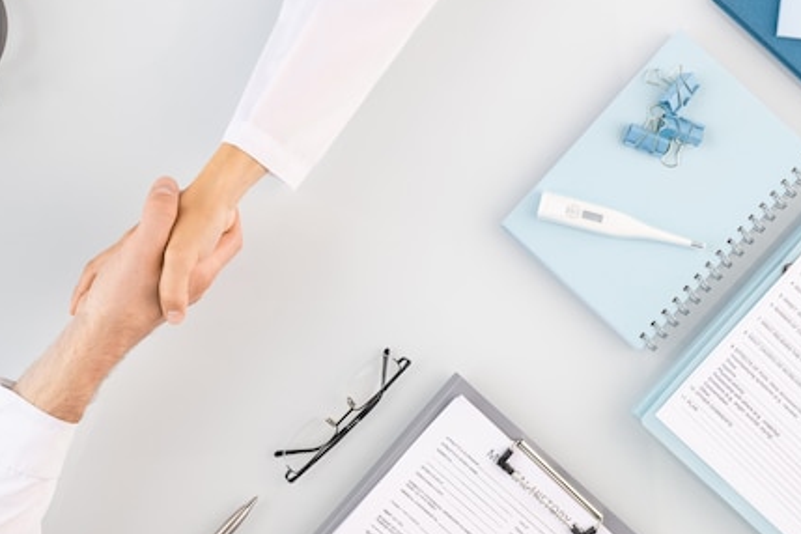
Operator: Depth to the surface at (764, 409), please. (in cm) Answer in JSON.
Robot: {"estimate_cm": 137.7}
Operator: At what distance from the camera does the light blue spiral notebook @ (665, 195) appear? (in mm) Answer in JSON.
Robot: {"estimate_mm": 1389}
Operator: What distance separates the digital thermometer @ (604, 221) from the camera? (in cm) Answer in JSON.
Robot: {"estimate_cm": 137.5}
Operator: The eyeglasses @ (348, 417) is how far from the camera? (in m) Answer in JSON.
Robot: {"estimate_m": 1.393}
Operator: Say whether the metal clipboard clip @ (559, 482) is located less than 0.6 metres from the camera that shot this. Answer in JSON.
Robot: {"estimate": false}
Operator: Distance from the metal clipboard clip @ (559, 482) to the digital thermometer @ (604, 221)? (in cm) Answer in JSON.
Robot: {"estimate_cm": 21.3}
